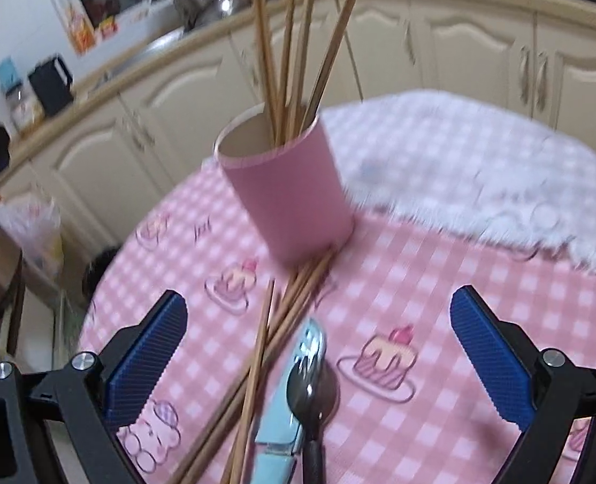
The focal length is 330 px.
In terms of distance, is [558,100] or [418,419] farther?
[558,100]

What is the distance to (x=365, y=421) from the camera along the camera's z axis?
180mm

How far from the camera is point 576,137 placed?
1.617ft

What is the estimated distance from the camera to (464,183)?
267mm

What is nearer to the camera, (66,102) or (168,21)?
(66,102)

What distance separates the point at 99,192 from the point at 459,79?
50.01 inches

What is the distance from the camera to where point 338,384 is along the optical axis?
0.202 metres

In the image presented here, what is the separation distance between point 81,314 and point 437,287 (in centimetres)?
126.9

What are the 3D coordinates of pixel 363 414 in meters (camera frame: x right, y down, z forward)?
(0.038, 0.109, 0.184)

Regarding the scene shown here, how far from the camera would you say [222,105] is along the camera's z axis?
1.088 metres

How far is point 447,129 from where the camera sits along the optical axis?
32.1 cm

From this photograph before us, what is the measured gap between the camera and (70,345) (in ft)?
2.856

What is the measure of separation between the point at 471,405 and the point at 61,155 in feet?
4.194

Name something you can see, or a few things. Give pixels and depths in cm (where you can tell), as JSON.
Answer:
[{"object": "pink checked tablecloth", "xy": [451, 296]}, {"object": "light blue knife", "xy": [277, 440], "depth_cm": 18.3}, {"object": "black-handled spoon", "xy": [314, 408], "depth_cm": 18.5}, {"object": "white cloth", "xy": [504, 168], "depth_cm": 26.0}]

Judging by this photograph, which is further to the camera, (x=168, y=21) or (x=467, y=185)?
(x=168, y=21)

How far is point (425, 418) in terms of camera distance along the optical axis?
0.168 meters

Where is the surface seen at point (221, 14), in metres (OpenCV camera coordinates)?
(-0.305, -0.839, 1.001)

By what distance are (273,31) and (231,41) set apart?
15.5 centimetres
